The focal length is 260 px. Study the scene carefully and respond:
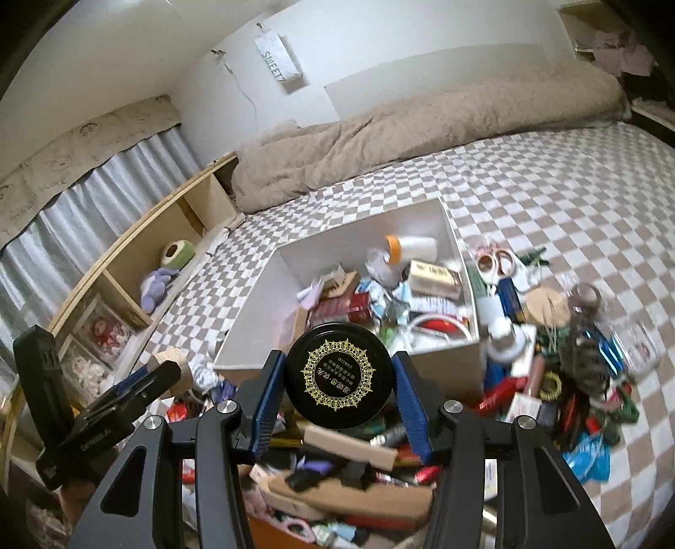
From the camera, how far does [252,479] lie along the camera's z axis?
26.4 centimetres

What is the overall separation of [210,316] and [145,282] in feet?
1.440

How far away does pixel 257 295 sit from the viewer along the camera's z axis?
1.347 ft

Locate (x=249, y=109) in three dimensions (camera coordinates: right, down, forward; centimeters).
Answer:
(-48.3, -96.0, 107.4)

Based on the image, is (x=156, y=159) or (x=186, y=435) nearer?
(x=186, y=435)

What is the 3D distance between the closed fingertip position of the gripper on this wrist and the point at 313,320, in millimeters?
249

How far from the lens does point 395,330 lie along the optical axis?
0.322 m

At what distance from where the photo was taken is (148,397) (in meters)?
0.133

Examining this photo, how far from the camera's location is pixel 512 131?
66.3cm

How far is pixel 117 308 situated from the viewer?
2.079 ft

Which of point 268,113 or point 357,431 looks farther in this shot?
point 268,113

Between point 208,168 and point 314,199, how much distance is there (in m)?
0.561

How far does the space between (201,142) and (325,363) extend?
5.466ft

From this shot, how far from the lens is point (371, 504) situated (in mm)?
169

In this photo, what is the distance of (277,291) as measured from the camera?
0.458 m

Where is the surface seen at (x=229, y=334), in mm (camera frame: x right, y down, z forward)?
(-155, 61, 338)

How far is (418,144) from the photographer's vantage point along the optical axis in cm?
81.6

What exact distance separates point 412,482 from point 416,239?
0.328m

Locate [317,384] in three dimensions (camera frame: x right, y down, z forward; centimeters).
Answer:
(-1.0, 4.0, 10.6)

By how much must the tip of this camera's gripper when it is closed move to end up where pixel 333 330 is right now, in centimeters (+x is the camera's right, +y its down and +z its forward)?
(-0.4, -1.9, -1.7)

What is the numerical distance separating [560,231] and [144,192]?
1.552 meters

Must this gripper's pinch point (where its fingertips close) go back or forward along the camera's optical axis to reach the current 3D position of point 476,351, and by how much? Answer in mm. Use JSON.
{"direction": "forward", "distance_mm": 52}

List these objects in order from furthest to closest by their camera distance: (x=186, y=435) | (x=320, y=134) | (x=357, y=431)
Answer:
1. (x=320, y=134)
2. (x=357, y=431)
3. (x=186, y=435)

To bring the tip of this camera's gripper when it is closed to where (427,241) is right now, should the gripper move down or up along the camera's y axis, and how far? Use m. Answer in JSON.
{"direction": "up", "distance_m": 0.112}

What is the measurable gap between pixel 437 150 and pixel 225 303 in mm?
873

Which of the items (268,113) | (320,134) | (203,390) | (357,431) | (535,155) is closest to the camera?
(357,431)

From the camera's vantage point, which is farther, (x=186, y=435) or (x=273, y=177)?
(x=273, y=177)
